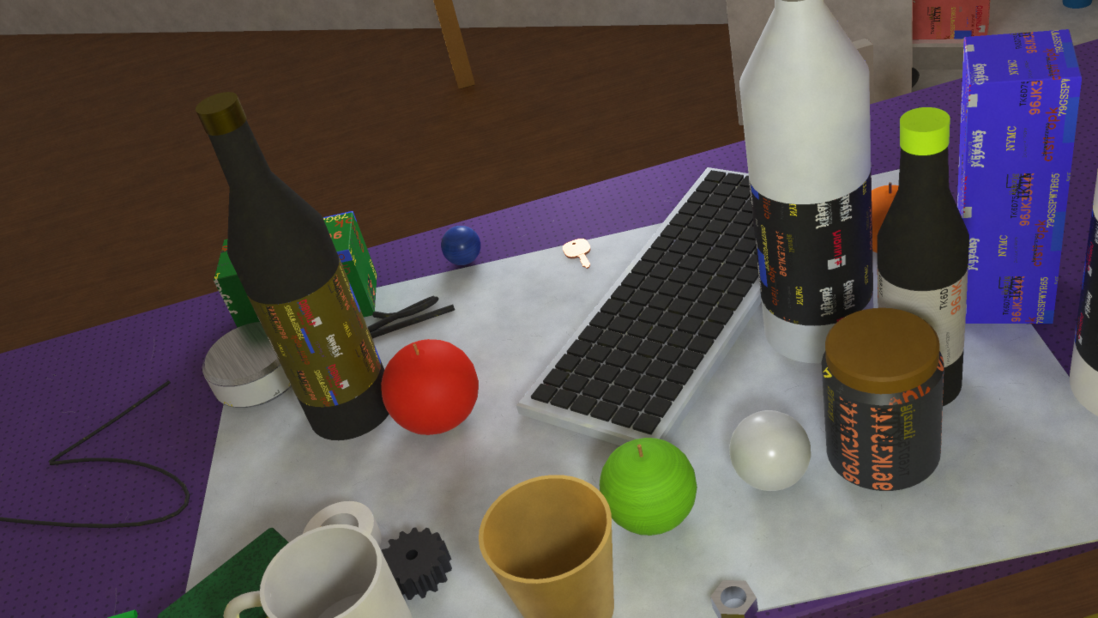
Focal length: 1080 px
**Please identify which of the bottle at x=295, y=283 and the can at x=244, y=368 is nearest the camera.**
That's the bottle.

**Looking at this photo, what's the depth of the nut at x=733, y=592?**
The camera is 0.71 meters from the nut at x=733, y=592.

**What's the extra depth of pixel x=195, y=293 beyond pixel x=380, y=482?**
Just about 1.71 meters.

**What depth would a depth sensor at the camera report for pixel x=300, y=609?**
The depth is 0.74 meters.

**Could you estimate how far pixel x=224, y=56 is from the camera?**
The camera is 3.67 meters from pixel x=224, y=56.

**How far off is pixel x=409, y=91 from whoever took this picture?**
3.17 meters from the camera.

